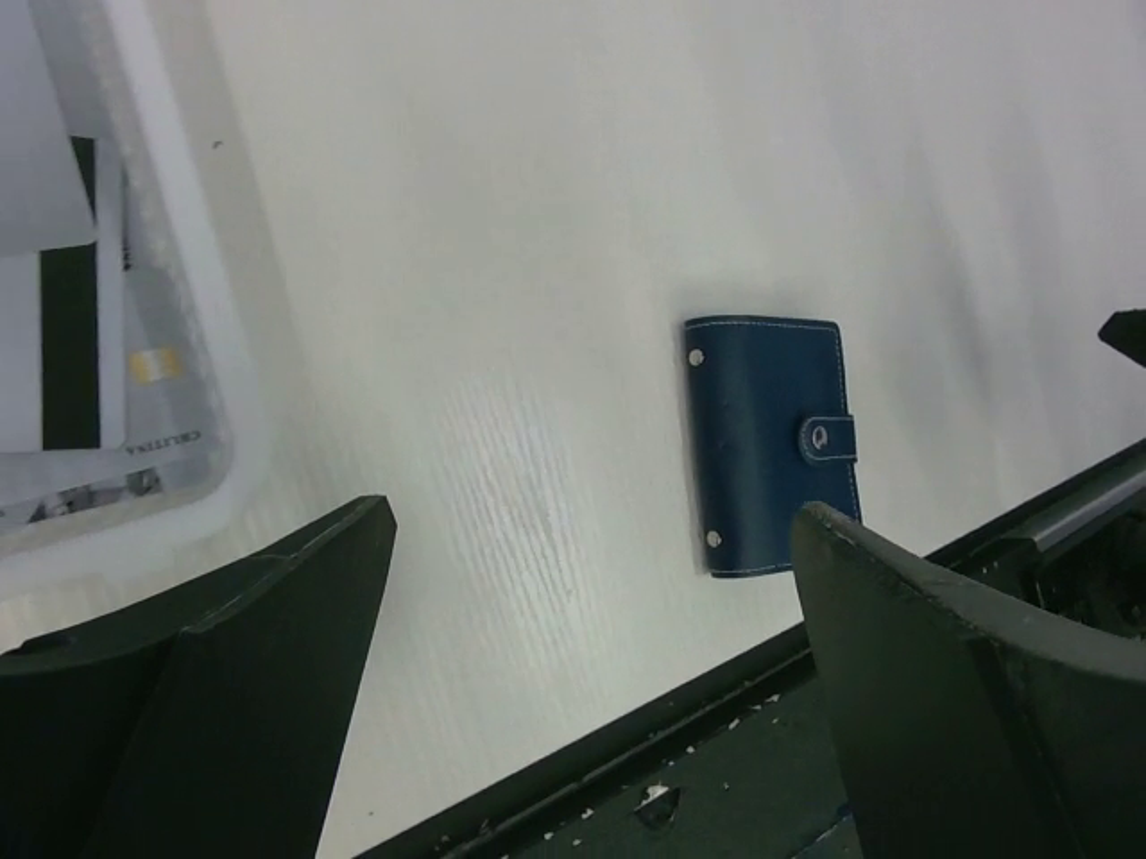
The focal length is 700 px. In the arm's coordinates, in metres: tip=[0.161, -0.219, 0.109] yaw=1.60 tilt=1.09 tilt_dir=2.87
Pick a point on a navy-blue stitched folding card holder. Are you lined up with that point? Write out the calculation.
Navy-blue stitched folding card holder: at (774, 430)
Where the gripper would land if lowered straight down: (445, 525)
Offset right in the image ≈ 0.131 m
Offset up in the image ≈ 0.038 m
Image right, in the arm's axes = (cos(yaw), sin(yaw)) = (cos(1.60), sin(1.60)) = (-0.029, 1.000)
Image up, in the arm's axes = (-sin(yaw), cos(yaw)) = (-1.000, -0.029)
Move = offset right * image right + offset up * image up = 0.131 * (-0.029, 1.000) + 0.038 * (-1.000, -0.029) = (-0.042, 0.130) m
Target = tip + move = (0.161, -0.219) + (-0.042, 0.130) = (0.119, -0.089) m
Length of the move = sqrt((-0.042)^2 + 0.130^2) = 0.137 m
Lined up (within 0.02 m)? 0.137 >= 0.02, so no
